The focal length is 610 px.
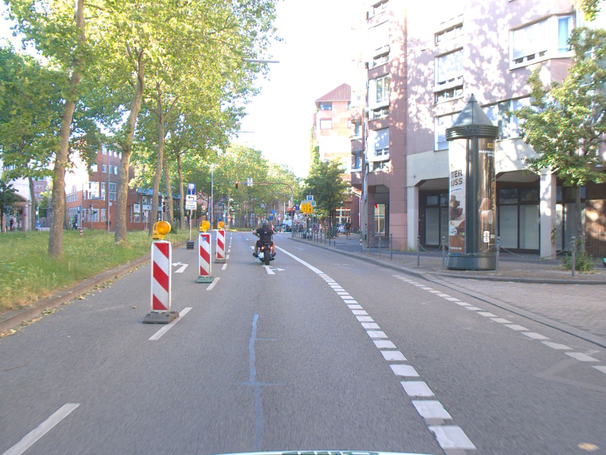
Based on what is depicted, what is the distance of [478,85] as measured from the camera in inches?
1056

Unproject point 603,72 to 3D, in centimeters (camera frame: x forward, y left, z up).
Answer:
(1828, -894, 440)

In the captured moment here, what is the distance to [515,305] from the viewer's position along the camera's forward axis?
12.3 metres

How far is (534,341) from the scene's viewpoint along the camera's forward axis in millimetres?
8484

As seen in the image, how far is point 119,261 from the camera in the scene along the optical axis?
19.1 metres

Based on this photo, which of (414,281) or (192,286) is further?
(414,281)

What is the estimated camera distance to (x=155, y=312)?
10.4 meters

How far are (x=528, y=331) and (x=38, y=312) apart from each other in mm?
7652

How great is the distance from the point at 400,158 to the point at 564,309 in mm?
20515

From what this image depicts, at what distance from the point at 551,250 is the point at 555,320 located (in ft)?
47.1

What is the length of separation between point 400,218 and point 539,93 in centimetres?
1264

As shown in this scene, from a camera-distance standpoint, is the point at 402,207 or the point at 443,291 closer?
the point at 443,291

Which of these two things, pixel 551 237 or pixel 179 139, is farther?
pixel 179 139

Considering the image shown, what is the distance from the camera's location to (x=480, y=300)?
13.3 m

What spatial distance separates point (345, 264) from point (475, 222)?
6463mm

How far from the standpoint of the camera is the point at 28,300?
9.84 metres

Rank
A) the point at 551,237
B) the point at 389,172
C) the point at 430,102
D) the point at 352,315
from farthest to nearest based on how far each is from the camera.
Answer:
1. the point at 389,172
2. the point at 430,102
3. the point at 551,237
4. the point at 352,315

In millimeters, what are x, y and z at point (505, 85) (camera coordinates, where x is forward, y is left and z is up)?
(25486, -8409, 5632)

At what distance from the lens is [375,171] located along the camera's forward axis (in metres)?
33.5

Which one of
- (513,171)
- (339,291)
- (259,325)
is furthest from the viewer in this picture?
(513,171)

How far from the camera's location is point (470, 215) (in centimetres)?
1928

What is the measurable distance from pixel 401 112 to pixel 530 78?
479 inches

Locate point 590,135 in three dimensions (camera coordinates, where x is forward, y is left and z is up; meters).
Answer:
(17.72, -8.30, 2.54)
